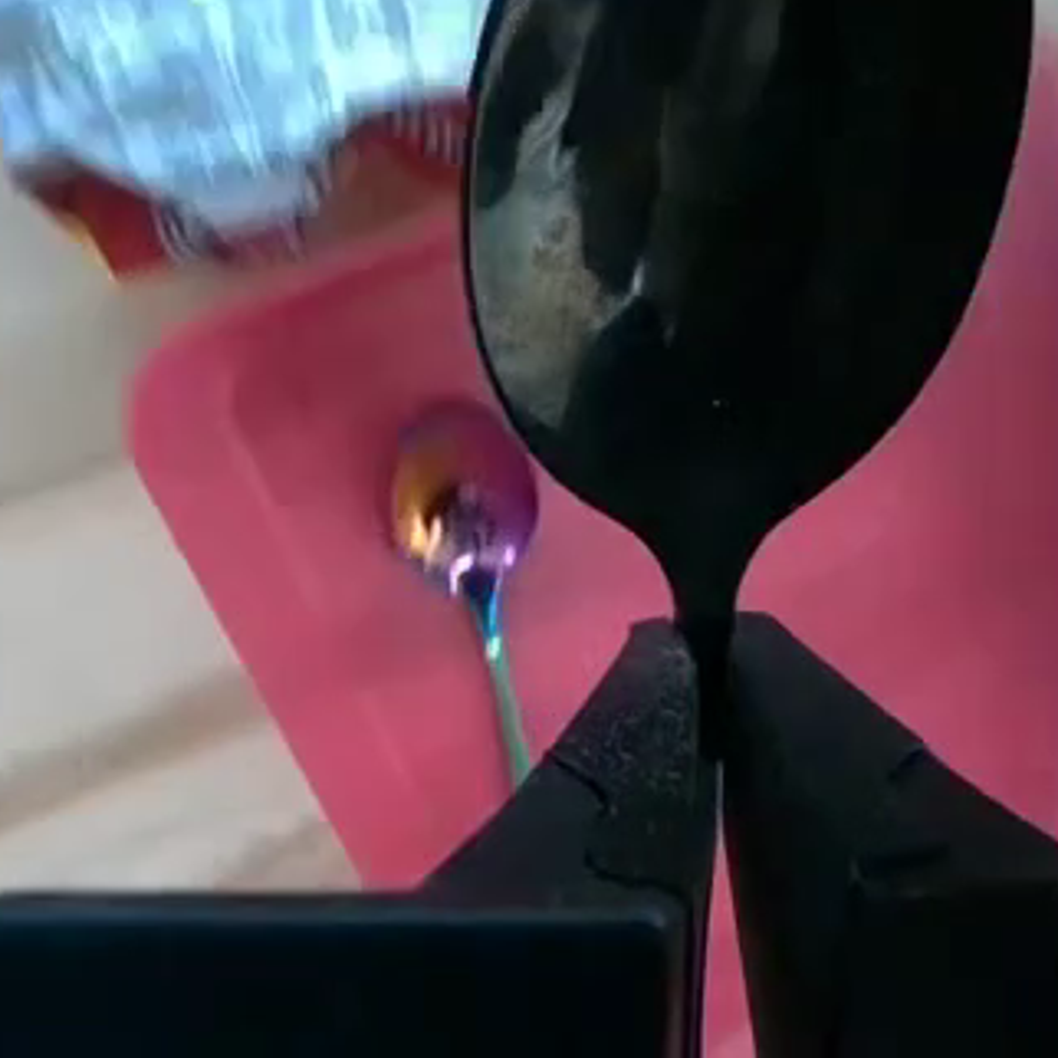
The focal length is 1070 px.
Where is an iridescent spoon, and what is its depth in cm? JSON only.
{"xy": [461, 478], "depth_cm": 25.0}
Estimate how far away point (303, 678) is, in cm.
25.4
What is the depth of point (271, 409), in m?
0.24
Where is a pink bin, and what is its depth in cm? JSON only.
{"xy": [980, 570], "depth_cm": 29.8}
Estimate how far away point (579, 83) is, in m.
0.09
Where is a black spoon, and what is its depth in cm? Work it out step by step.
Position in the image: (760, 37)
Opposite edges: (474, 312), (961, 312)
Span in the image = 961 - 474 = 487 px
Actual span ~ 4.3 cm
Depth = focal length * actual span / span in the image = 1070 * 4.3 / 487 = 9.4 cm
